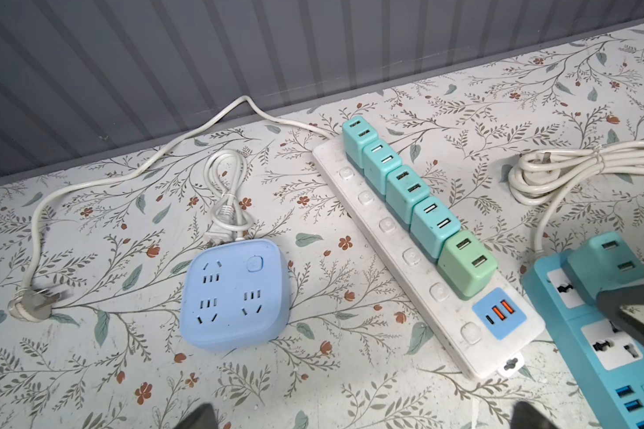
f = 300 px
<question>Looking through the back of a transparency of this image, is the plug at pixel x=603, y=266 on the left or right of the pale blue cube socket at pixel x=381, y=160?
[A] right
[B] left</question>
<answer>[B] left</answer>
<question>Is the long white power strip neither left of the centre nor in the exact middle of the photo?
[A] no
[B] yes</question>
<answer>[B] yes</answer>
<question>If this photo were rotated a full 360 degrees, would the pale blue cube socket at pixel x=381, y=160 end up to the right or left of the plug?
[A] left
[B] right</question>
<answer>[A] left</answer>
<question>Would the long white power strip be on the right or left hand side of a person facing the camera head-on?
[A] left
[B] right</question>
<answer>[A] left</answer>
<question>Sorting by position in the frame with the lowest in the image listed first, which of the plug or the long white power strip comes first?
[A] the long white power strip
[B] the plug</question>
<answer>[A] the long white power strip</answer>
